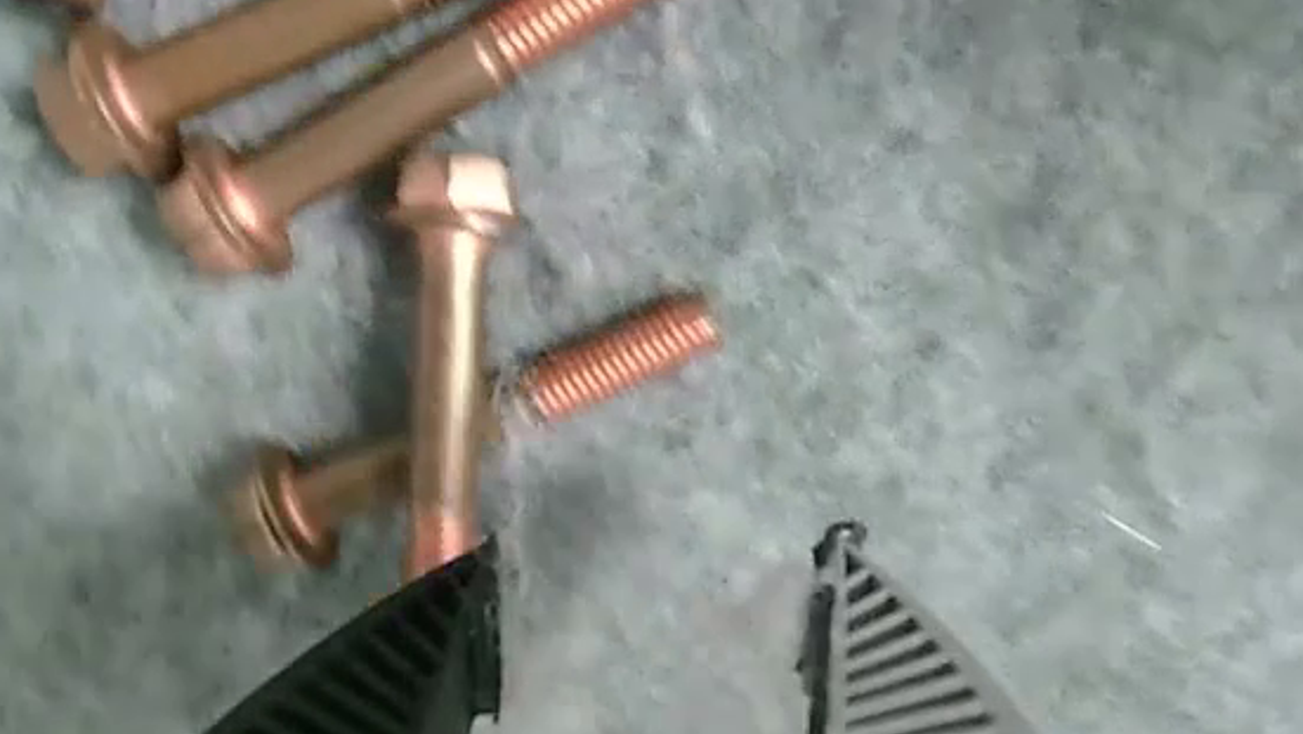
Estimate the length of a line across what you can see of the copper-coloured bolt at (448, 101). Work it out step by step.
Real span ≈ 6.5 cm
Edge pixels: (172, 237), (632, 11)
Span in the image = √((632 − 172)² + (237 − 11)²) = 513 px
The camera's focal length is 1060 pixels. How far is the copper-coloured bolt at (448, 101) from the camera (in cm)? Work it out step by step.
Distance = focal length × real span / span in the image = 1060 × 6.5 / 513 = 13.4 cm
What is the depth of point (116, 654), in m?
0.181
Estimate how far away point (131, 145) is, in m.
0.134
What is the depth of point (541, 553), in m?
0.168
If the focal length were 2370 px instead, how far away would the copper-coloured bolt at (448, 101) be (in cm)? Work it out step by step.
Distance = focal length × real span / span in the image = 2370 × 6.5 / 513 = 30.0 cm
